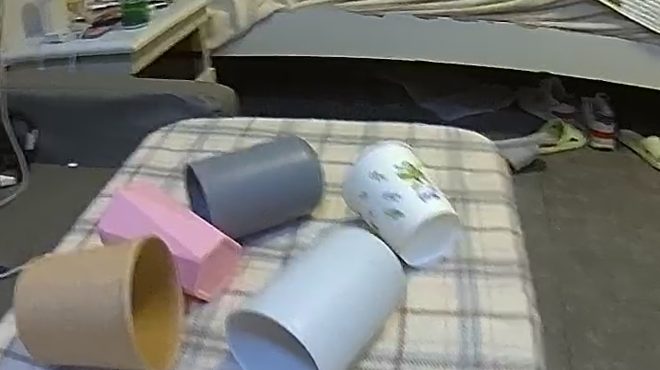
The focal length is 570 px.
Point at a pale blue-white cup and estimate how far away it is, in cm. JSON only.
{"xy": [298, 336], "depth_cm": 29.1}
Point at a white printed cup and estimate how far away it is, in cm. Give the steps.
Location: (390, 190)
Endpoints: (359, 157), (452, 249)
Size in the image = √((452 − 359)² + (249 − 157)²) = 131 px
Actual size ≈ 10.1 cm
Depth = focal length × actual size / size in the image = 570 × 10.1 / 131 = 43.9 cm
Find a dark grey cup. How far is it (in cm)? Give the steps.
Location: (262, 187)
Endpoints: (245, 149), (267, 229)
Size in the image = √((267 − 245)² + (229 − 149)²) = 83 px
Actual size ≈ 6.6 cm
Depth = focal length × actual size / size in the image = 570 × 6.6 / 83 = 45.3 cm
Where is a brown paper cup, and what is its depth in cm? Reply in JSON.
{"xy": [99, 306], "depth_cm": 31.3}
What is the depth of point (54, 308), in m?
0.321
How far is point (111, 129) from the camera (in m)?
0.980
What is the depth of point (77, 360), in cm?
33.8
